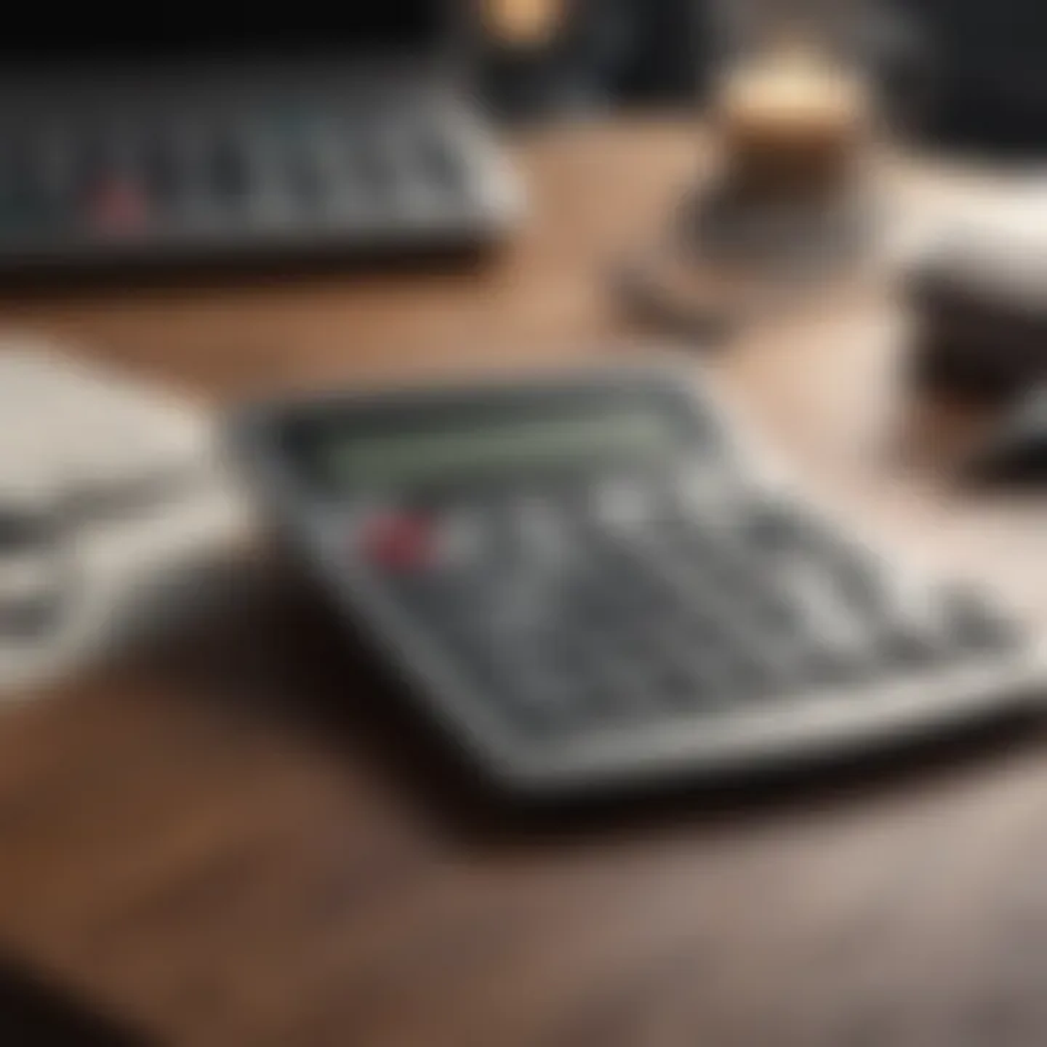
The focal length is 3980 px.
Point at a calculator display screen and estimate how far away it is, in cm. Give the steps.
Location: (490, 448)
Edges: (316, 463), (676, 434)
Span in pixels = √((676 − 316)² + (463 − 434)²) = 361 px
Physical span ≈ 8.4 cm
Depth = focal length × physical span / span in pixels = 3980 × 8.4 / 361 = 92.6 cm
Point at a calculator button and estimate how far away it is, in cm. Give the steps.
Location: (399, 541)
Edges: (359, 538), (435, 546)
Span in pixels = √((435 − 359)² + (546 − 538)²) = 76 px
Physical span ≈ 1.7 cm
Depth = focal length × physical span / span in pixels = 3980 × 1.7 / 76 = 89.0 cm
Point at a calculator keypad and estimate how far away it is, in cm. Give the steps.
Location: (659, 607)
Edges: (384, 580), (1012, 637)
Span in pixels = √((1012 − 384)² + (637 − 580)²) = 631 px
Physical span ≈ 13.8 cm
Depth = focal length × physical span / span in pixels = 3980 × 13.8 / 631 = 87.0 cm
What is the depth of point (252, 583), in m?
0.900
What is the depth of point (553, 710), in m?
0.823
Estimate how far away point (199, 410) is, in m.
0.999
